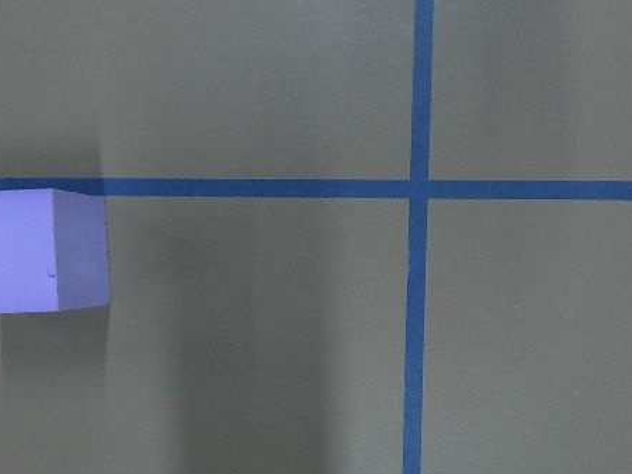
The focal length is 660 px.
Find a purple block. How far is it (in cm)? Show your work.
Location: (22, 251)
Edge pixels: (21, 191), (26, 311)
Size in the image = sqrt((26 - 21)^2 + (311 - 191)^2) = 120 px
Physical size ≈ 5.8 cm
Depth = focal length * physical size / size in the image = 660 * 5.8 / 120 = 31.9 cm
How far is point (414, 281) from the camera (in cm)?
36.0
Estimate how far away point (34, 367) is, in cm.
38.4
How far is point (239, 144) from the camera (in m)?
0.369
